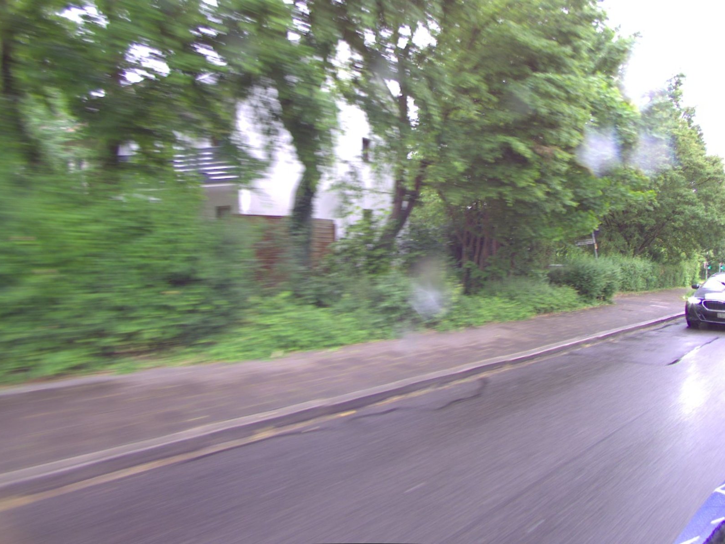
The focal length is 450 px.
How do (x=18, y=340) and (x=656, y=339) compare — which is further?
(x=656, y=339)

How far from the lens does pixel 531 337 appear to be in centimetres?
893

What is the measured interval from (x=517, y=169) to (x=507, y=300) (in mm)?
4571

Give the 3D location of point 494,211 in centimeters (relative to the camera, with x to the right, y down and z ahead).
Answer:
(336, -149, 1137)

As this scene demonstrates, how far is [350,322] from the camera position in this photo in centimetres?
834

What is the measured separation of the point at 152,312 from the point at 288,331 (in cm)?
194

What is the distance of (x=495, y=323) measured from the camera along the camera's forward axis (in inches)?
415

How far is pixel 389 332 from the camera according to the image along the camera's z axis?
27.5ft

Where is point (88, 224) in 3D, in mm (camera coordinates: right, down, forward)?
(-3049, -511, 5049)

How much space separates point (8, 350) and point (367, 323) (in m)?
5.05

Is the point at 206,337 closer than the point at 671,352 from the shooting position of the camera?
Yes

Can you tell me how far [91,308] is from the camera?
5.22 metres

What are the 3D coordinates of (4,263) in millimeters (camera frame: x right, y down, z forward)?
(-3583, -88, 4558)

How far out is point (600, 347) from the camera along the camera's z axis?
8586mm

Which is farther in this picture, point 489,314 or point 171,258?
point 489,314

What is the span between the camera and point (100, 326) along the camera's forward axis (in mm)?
5220

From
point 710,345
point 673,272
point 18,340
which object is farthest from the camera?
point 673,272

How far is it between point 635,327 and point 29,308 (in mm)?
12304

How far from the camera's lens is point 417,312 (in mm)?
8893

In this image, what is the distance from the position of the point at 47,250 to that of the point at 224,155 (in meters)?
2.66

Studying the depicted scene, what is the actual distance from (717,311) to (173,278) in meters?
12.7

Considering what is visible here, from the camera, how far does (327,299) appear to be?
972 centimetres

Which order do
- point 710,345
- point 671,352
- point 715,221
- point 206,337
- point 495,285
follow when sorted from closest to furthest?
point 206,337 → point 671,352 → point 710,345 → point 495,285 → point 715,221
